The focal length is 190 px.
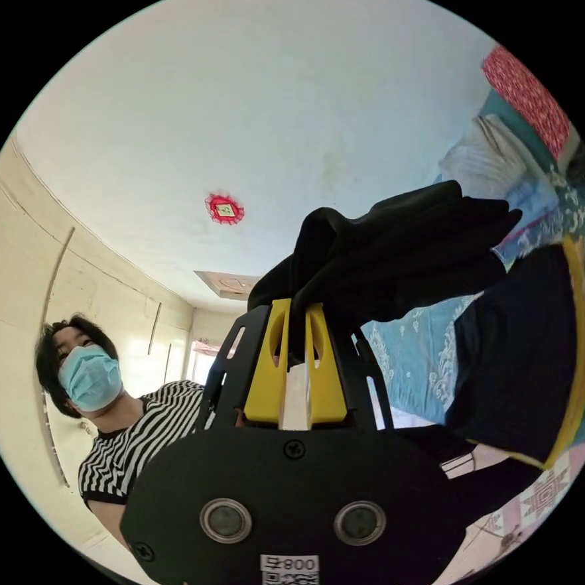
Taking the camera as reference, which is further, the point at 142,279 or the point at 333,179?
the point at 142,279

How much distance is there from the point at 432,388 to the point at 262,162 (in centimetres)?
116.9

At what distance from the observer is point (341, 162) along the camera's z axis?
68.8 cm

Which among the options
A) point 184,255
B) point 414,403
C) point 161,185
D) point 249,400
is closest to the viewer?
point 249,400

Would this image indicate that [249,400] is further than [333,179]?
No

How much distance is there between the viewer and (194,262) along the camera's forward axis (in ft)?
5.736

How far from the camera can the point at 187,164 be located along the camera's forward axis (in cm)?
71.2

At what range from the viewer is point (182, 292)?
112.08 inches

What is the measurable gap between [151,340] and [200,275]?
4.834 ft

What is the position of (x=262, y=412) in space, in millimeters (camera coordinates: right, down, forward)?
(-11, 43, 57)

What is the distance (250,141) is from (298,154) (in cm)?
21.0

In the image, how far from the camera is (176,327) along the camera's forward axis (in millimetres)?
3055

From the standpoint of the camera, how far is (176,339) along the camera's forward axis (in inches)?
120.83

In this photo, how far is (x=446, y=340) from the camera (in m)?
0.518

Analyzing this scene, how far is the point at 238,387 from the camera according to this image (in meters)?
0.065

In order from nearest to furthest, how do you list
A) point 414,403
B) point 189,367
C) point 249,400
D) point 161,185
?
point 249,400
point 414,403
point 161,185
point 189,367

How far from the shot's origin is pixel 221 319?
3662mm

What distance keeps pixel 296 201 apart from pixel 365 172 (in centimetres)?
38.4

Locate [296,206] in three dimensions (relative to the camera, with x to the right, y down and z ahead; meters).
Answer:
(0.022, -0.478, 0.981)

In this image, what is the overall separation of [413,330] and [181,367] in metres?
3.996

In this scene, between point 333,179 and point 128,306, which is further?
point 128,306

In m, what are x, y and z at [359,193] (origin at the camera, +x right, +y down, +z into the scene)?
(0.331, -0.503, 0.832)

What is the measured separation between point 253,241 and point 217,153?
2.331 feet
